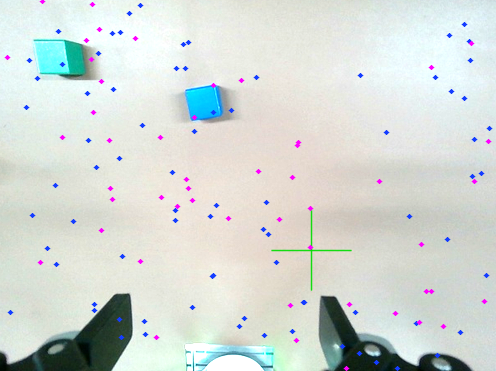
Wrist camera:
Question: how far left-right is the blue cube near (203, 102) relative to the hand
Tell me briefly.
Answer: Around 62 mm left.

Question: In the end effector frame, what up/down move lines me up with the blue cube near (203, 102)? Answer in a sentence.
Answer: Go 154 mm up.

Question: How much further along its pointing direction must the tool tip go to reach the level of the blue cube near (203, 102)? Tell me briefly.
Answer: 372 mm more.

